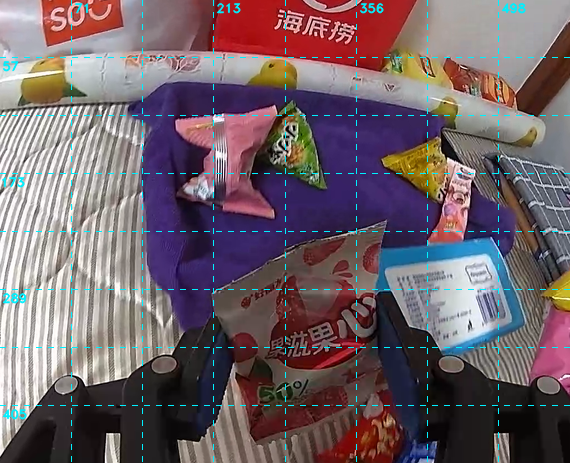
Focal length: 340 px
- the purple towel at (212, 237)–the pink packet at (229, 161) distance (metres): 0.063
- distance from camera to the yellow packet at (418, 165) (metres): 0.341
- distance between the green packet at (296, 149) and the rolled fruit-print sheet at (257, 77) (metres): 0.100
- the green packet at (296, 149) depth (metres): 0.296
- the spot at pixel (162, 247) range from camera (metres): 0.209
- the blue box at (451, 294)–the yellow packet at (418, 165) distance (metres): 0.166
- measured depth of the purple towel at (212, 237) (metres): 0.264
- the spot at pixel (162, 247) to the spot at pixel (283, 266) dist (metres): 0.131
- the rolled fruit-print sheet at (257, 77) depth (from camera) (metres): 0.327
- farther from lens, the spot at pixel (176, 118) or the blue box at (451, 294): spot at pixel (176, 118)
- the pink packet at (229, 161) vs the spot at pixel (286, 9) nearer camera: pink packet at (229, 161)
